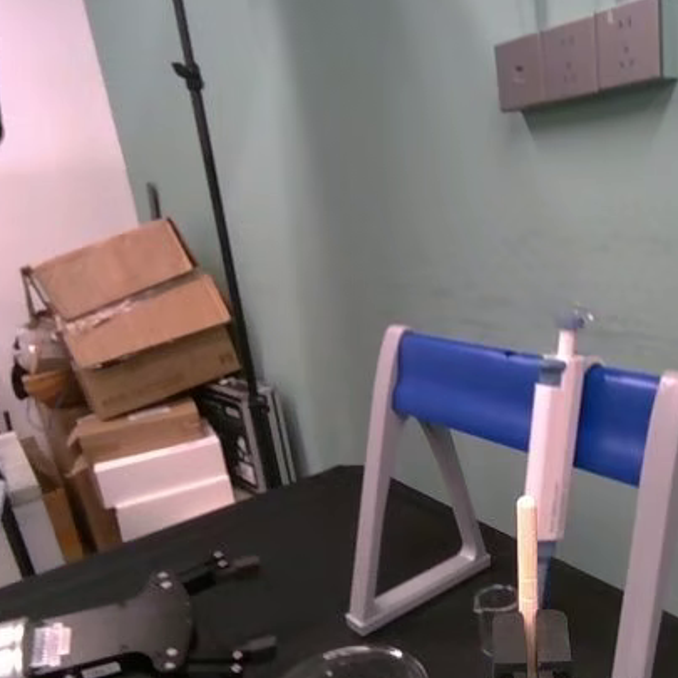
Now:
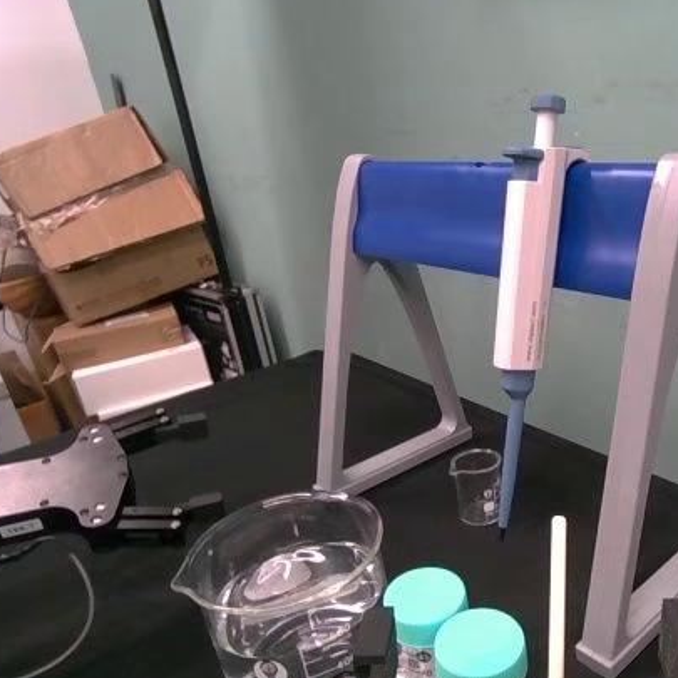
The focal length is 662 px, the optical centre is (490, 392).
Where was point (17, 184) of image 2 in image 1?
[57, 289]
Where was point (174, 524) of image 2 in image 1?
[235, 668]
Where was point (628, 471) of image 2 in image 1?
[638, 632]
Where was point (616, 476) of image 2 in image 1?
[628, 636]
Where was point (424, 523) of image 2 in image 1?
[450, 654]
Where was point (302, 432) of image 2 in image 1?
[331, 554]
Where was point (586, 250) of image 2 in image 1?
[601, 440]
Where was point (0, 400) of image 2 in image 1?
[33, 502]
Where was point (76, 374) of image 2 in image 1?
[98, 467]
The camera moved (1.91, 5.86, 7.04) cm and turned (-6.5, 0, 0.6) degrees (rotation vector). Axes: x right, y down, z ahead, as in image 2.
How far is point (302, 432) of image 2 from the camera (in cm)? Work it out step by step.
In image 1: (331, 554)
Lens distortion: small
Without the rotation = (331, 554) rotated by (6.5, 0, -0.6) degrees = (336, 478)
Parallax in y = 478 - 432 = 46 px
Pixels from centre = 478 - 392 = 86 px
Depth = (focal length * move down - pixels from centre * move ahead) / parallax = (662 * 5.86 - 86 * 7.04) / 46 = (3879.32 - 605.44) / 46 = 3273.88 / 46 = 71.2 cm
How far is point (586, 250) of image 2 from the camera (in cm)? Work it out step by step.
In image 1: (601, 440)
Lens distortion: small
Without the rotation = (601, 440) rotated by (6.5, 0, -0.6) degrees = (601, 364)
Parallax in y = 364 - 250 = 114 px
Pixels from centre = 364 - 392 = -28 px
Depth = (focal length * move down - pixels from centre * move ahead) / parallax = (662 * 5.86 - (-28) * 7.04) / 114 = (3879.32 - (-197.12)) / 114 = 4076.44 / 114 = 35.8 cm
